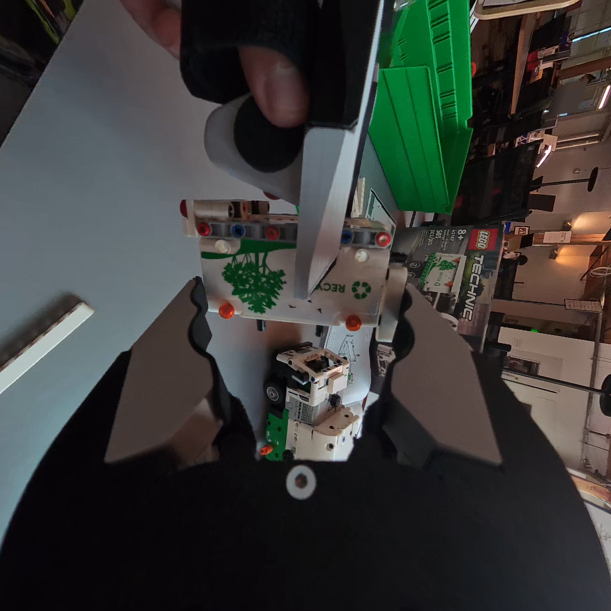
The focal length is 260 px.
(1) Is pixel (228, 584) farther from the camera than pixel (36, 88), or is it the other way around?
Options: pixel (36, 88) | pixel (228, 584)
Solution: pixel (36, 88)
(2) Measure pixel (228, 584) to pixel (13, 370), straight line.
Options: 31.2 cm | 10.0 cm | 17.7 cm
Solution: 17.7 cm
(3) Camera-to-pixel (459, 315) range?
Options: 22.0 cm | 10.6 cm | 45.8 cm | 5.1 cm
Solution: 45.8 cm
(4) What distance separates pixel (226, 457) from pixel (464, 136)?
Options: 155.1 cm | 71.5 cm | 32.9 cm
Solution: 71.5 cm
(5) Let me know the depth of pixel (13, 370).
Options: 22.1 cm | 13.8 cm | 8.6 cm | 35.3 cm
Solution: 13.8 cm
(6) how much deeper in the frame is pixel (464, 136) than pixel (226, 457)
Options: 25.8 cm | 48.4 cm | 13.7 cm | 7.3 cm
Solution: 48.4 cm
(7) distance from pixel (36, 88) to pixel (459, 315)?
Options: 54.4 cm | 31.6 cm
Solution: 54.4 cm
